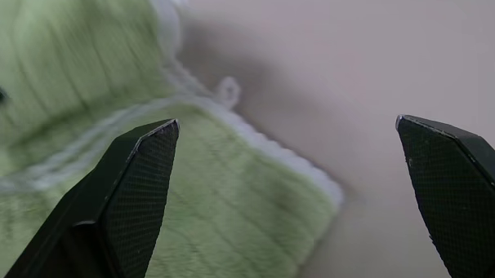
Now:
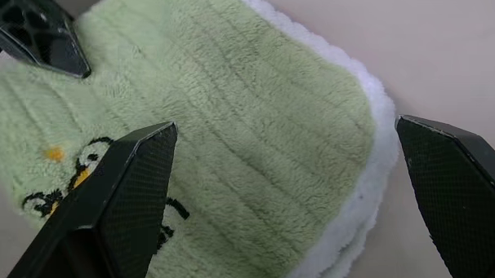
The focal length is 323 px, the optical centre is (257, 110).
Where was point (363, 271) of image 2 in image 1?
out of view
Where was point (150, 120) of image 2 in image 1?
hidden
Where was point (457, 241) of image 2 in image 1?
on the gripper
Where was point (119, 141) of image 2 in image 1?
on the gripper
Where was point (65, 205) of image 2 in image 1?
on the gripper
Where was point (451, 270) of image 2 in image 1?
on the gripper
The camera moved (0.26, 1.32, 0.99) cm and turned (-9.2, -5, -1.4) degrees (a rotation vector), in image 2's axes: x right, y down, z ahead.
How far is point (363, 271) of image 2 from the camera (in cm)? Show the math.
Match in image 1: out of view, so can't triangulate
Estimated depth ≈ 10.5 cm
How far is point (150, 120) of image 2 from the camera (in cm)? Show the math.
Match in image 1: hidden, so can't triangulate
Estimated depth ≈ 13.5 cm
